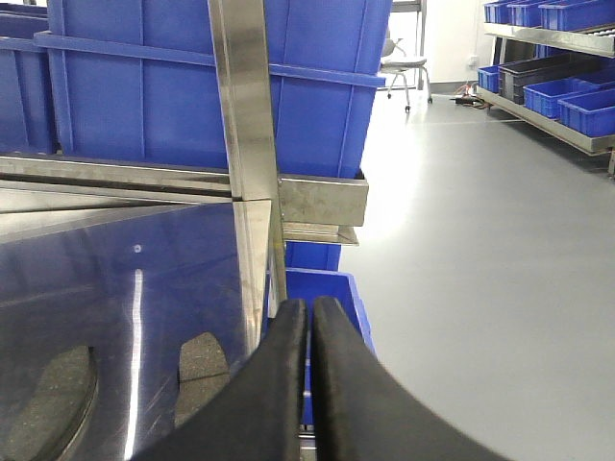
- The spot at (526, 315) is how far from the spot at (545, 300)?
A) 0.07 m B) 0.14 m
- B
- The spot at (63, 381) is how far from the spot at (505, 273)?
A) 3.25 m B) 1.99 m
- B
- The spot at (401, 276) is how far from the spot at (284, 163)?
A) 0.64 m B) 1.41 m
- B
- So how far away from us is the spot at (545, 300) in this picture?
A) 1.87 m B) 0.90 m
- A
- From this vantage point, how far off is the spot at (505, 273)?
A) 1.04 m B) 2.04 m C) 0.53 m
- B
